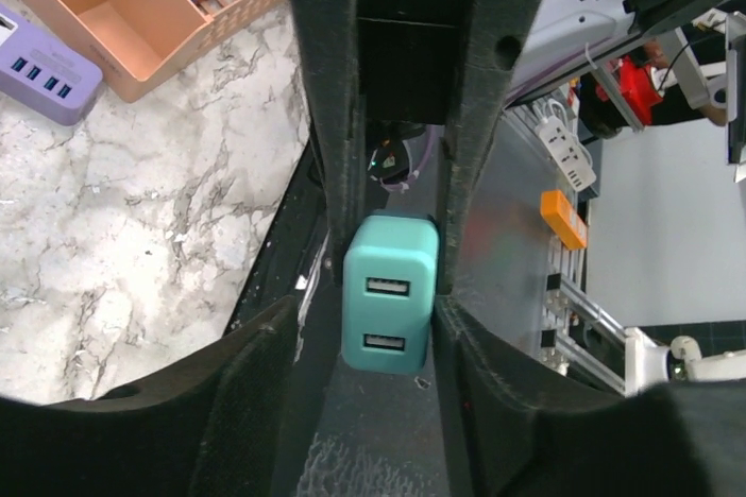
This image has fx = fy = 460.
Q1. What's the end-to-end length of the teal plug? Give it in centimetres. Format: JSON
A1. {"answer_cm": 4.9}

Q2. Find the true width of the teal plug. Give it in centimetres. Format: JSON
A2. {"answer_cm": 2.6}

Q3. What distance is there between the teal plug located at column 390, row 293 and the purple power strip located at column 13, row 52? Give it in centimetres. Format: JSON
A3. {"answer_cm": 38.5}

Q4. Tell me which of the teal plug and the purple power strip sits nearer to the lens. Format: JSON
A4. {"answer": "teal plug"}

